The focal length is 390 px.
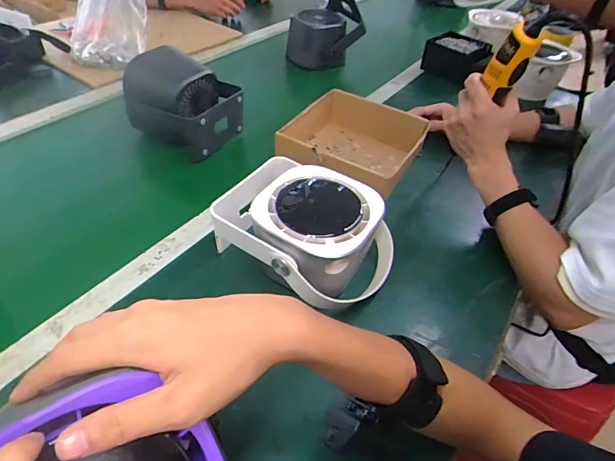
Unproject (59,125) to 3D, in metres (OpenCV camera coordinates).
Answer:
(-0.468, -0.198, 0.744)

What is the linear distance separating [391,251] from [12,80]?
83.0cm

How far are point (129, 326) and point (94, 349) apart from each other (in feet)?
0.07

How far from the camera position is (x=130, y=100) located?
0.65 meters

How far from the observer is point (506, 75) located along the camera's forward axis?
0.48 m

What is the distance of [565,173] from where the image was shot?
541mm

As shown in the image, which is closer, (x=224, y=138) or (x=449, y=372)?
(x=449, y=372)

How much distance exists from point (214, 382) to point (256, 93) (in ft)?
3.15

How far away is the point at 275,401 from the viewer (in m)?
0.38

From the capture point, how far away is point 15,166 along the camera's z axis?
2.106ft

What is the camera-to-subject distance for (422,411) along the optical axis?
306 mm

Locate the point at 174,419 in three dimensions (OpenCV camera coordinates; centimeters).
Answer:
(-6.9, 9.9, 20.6)

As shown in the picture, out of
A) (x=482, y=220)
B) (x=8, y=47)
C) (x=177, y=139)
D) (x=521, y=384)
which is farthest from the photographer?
(x=8, y=47)

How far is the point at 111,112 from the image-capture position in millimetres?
805

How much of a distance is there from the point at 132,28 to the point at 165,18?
200 millimetres

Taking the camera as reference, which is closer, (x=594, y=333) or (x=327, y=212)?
(x=327, y=212)

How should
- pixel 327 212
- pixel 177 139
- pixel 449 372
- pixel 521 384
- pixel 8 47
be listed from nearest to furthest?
1. pixel 449 372
2. pixel 327 212
3. pixel 177 139
4. pixel 521 384
5. pixel 8 47

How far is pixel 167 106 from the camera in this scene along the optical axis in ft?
2.10

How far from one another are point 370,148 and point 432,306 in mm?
355

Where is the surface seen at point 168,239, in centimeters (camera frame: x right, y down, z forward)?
(-19.4, 1.3, 55.0)

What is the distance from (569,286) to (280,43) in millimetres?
900

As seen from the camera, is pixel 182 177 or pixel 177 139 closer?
pixel 177 139

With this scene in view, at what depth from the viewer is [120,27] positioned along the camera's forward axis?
88.3cm
